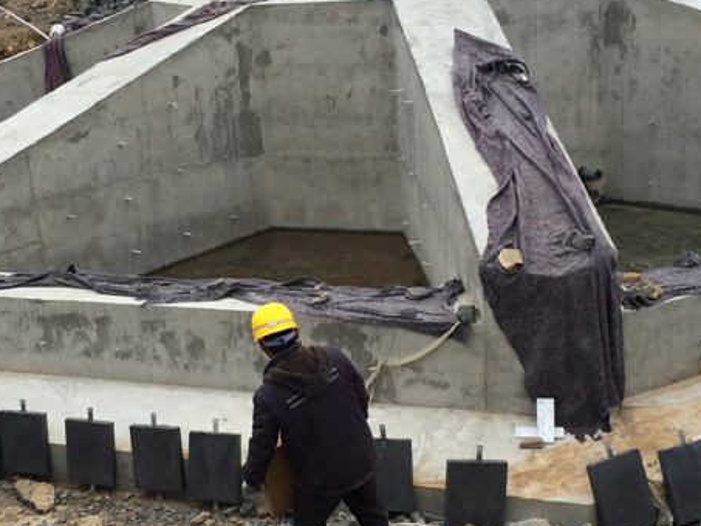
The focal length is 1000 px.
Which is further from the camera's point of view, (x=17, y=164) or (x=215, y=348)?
(x=17, y=164)

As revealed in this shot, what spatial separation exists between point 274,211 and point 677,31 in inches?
193

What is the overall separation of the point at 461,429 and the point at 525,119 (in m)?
2.78

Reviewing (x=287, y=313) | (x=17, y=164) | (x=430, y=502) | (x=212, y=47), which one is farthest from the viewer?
(x=212, y=47)

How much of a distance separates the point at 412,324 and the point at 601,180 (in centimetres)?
611

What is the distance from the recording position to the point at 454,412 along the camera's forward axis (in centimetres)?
673

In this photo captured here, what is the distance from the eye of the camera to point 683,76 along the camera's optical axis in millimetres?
10973

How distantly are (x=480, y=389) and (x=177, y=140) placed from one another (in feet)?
17.5

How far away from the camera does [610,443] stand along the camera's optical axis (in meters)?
6.27

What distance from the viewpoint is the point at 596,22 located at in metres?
11.4

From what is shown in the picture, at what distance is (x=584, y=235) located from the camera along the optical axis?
642 centimetres

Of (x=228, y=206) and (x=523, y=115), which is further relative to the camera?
(x=228, y=206)

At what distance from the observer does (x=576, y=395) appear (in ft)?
21.0

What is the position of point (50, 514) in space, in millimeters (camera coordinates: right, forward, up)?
(-1935, 6441, -1620)

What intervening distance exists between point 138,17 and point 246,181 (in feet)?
12.9

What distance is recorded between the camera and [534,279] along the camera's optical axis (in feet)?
20.6

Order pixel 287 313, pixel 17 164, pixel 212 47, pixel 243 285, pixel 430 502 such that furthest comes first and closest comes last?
pixel 212 47 → pixel 17 164 → pixel 243 285 → pixel 430 502 → pixel 287 313

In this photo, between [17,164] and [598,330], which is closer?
[598,330]

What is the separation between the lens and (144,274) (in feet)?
35.9

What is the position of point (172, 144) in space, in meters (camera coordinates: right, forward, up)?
(-1.90, 10.68, 1.27)

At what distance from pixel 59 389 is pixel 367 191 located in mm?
5134

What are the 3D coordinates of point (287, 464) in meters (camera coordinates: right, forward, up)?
(-0.26, 4.14, -0.83)

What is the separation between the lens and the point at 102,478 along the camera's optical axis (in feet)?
21.5
